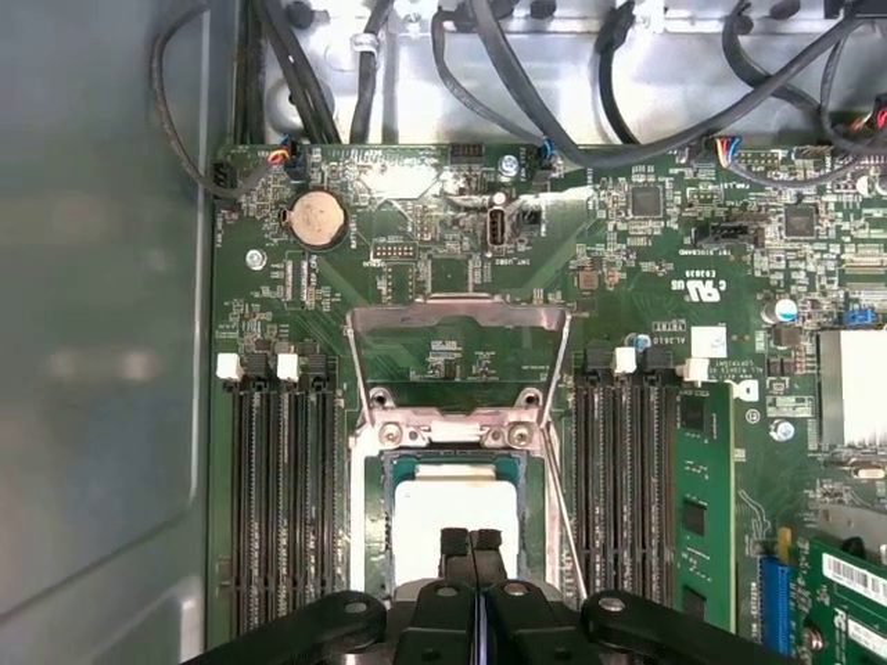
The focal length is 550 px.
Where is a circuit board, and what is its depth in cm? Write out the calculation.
Position in the image: (697, 283)
Edge pixels: (211, 395), (819, 395)
Span in the image = 819 − 211 = 608 px
True span ≈ 22.5 cm
Depth = focal length × true span / span in the image = 550 × 22.5 / 608 = 20.4 cm
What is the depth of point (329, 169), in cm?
20.7
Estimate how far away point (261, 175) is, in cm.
19.0
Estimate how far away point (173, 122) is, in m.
0.180
